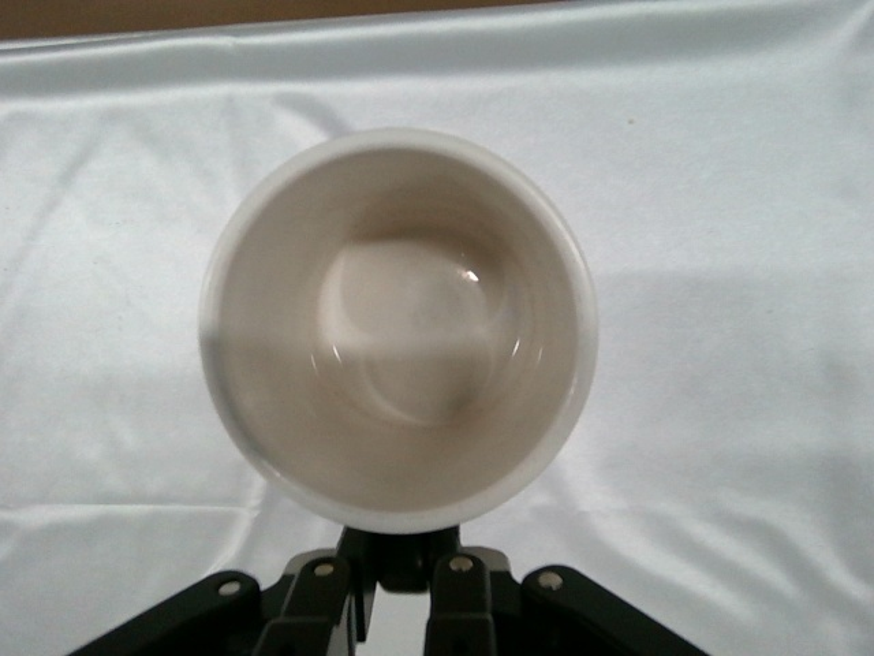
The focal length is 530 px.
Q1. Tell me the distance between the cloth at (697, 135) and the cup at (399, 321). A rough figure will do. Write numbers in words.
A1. Ten inches.

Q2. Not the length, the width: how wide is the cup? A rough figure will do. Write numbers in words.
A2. Four inches.

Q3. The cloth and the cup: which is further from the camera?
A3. The cloth.

